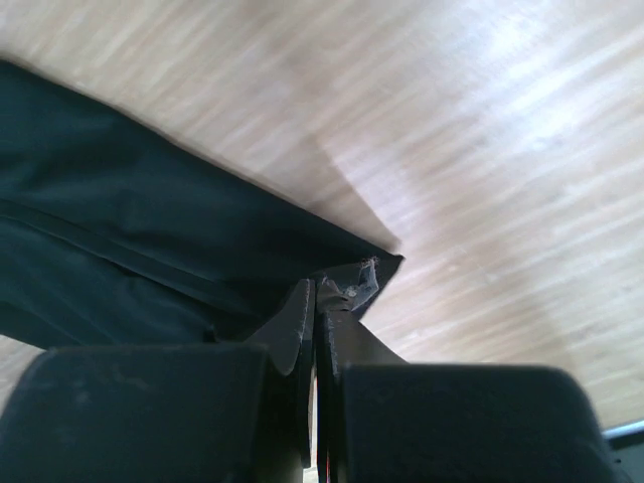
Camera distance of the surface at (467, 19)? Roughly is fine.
178 mm
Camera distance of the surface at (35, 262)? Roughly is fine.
264 mm
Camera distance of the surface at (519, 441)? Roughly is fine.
30 mm
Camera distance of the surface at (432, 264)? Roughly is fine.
245 mm
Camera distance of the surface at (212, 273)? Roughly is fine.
251 mm
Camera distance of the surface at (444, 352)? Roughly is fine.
287 mm
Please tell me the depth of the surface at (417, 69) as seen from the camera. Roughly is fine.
190 mm
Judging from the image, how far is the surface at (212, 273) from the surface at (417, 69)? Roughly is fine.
167 mm
